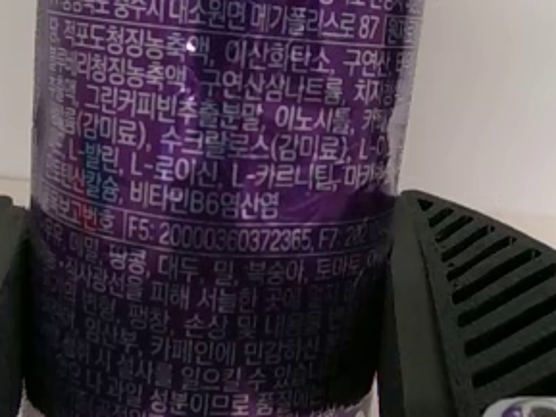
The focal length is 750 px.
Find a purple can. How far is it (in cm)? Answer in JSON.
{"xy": [218, 83], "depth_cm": 8.8}
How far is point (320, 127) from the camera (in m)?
0.09
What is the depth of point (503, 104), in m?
0.24
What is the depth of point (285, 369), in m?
0.10
